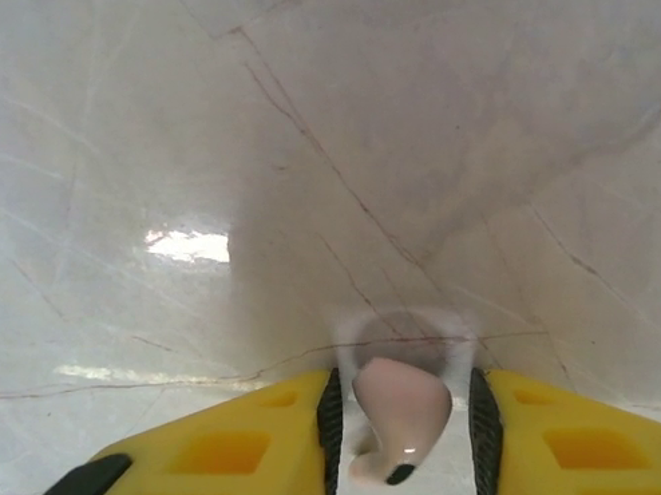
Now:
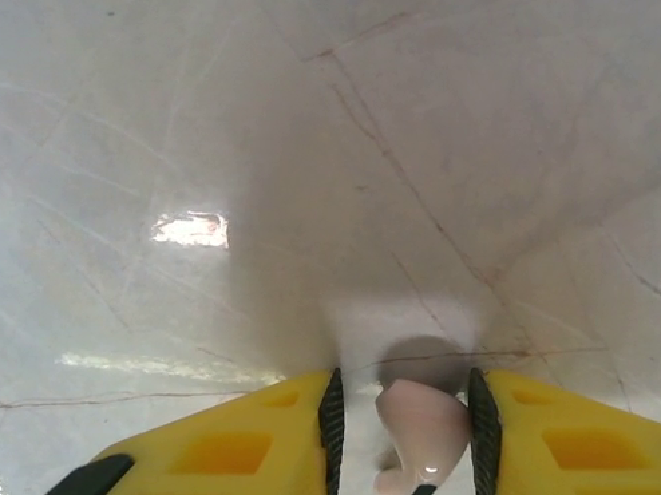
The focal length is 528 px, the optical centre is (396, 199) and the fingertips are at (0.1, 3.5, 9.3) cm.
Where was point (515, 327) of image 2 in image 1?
[451, 311]
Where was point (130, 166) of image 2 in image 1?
[52, 150]
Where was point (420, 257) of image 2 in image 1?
[348, 239]
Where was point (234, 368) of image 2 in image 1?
[173, 357]
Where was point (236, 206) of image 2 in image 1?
[161, 189]
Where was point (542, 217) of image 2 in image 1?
[467, 195]
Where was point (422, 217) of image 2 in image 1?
[346, 197]
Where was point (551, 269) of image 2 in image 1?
[482, 250]
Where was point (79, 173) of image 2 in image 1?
[2, 158]
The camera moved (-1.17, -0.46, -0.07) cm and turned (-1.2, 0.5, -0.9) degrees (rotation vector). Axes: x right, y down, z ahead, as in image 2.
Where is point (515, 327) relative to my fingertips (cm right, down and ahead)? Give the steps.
Same point in image 1: (451, 311)
Lens distortion: small
With the camera's turn undone = (451, 311) rotated by (1.2, -0.5, 0.9) degrees = (444, 300)
Parallax in x = 444 - 515 = -71 px
Pixels from centre = 444 - 396 = 48 px
Depth = (focal length · move right - pixels from centre · move ahead) / parallax = (528 · (-1.17) - 48 · (-0.07)) / (-71) = (-617.76 - (-3.36)) / (-71) = -614.4 / (-71) = 8.7 cm
Right of the camera = (x - centre x) · depth / focal length = (515 - 396) · 8.7 / 528 = 2.0 cm
Down from the camera = (y - centre y) · depth / focal length = (327 - 199) · 8.7 / 528 = 2.1 cm
Offset = (right, down, depth) - fingertips = (2.0, 2.1, 8.7) - (0.1, 3.5, 9.3) = (1.9, -1.4, -0.6) cm
Is that point where the fingertips would close? maybe
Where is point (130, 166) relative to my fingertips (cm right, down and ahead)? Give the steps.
Same point in image 1: (52, 150)
Lens distortion: small
With the camera's turn undone = (52, 150) rotated by (1.2, -0.5, 0.9) degrees = (46, 133)
Parallax in x = 46 - 130 = -84 px
Pixels from centre = 46 - 396 = -350 px
Depth = (focal length · move right - pixels from centre · move ahead) / parallax = (528 · (-1.17) - (-350) · (-0.07)) / (-84) = (-617.76 - 24.5) / (-84) = -642.26 / (-84) = 7.6 cm
Right of the camera = (x - centre x) · depth / focal length = (130 - 396) · 7.6 / 528 = -3.8 cm
Down from the camera = (y - centre y) · depth / focal length = (166 - 199) · 7.6 / 528 = -0.5 cm
Offset = (right, down, depth) - fingertips = (-3.8, -0.5, 7.6) - (0.1, 3.5, 9.3) = (-3.9, -4.0, -1.7) cm
Is that point where the fingertips would close? no
